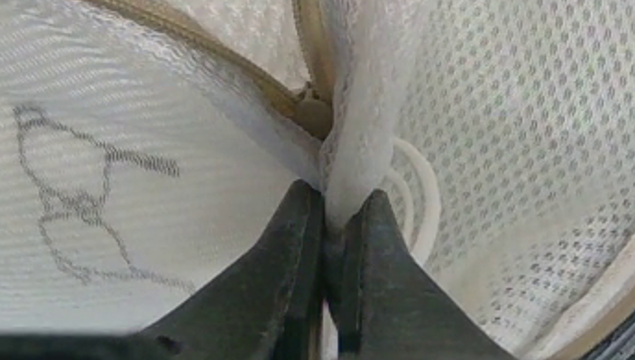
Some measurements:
<question>What is the distance between the surface at (370, 226) and the surface at (78, 124), measured point to point (cm)? Just the number.</question>
<answer>7.1</answer>
<question>Give the depth of the surface at (493, 200) relative to the camera. I need it in cm. Just the number.</question>
<answer>18.0</answer>
<question>Tell me how far it is between the surface at (493, 200) and the surface at (207, 89). I need it in cm. Just the number.</question>
<answer>7.3</answer>
<question>What's the camera depth reading for the surface at (83, 87) (cm)? Just the number.</question>
<answer>15.2</answer>
<question>Distance, the surface at (456, 130) to the surface at (83, 87) (cm)? Just the number.</question>
<answer>7.9</answer>
